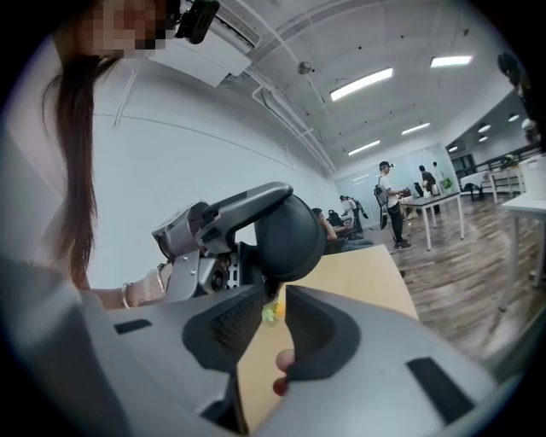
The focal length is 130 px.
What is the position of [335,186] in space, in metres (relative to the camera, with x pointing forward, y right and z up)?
(4.975, 2.590, 1.432)

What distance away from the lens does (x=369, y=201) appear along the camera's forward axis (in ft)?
13.84

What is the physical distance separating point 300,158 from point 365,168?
3013mm

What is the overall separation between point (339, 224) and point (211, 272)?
3274mm

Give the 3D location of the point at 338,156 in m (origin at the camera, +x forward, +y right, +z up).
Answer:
(4.669, 2.667, 2.648)

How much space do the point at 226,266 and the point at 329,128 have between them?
16.267 feet

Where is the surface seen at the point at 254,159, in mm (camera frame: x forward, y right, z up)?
(1600, -249, 816)

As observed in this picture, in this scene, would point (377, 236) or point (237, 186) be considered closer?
point (237, 186)

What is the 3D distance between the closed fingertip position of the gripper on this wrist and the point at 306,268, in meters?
0.04

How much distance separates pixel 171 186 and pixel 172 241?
93.5 cm

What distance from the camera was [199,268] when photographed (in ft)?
0.32

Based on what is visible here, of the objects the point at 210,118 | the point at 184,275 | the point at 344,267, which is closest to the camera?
the point at 184,275

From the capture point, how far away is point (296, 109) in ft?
8.01

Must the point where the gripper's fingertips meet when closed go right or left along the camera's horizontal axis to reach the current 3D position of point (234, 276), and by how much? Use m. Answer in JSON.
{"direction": "left", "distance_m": 0.040}

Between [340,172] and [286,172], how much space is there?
3738mm

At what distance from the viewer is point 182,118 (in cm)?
88.5

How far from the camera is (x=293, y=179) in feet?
7.83

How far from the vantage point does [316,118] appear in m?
3.00

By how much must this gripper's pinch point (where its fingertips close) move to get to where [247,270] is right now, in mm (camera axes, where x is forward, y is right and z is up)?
(44, -24, -8)

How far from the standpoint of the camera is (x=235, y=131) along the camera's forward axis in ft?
4.70

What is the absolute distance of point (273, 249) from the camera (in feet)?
0.39

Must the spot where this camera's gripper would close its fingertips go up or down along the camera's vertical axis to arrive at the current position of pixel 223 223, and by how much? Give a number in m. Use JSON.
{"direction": "up", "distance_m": 0.051}

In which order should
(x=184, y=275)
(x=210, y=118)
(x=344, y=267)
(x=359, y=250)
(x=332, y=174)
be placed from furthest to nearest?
1. (x=332, y=174)
2. (x=210, y=118)
3. (x=359, y=250)
4. (x=344, y=267)
5. (x=184, y=275)

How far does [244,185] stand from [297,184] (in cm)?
138.8

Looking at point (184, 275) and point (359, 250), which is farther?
point (359, 250)

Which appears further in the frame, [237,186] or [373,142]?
[373,142]

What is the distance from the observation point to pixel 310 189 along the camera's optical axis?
2.97 m
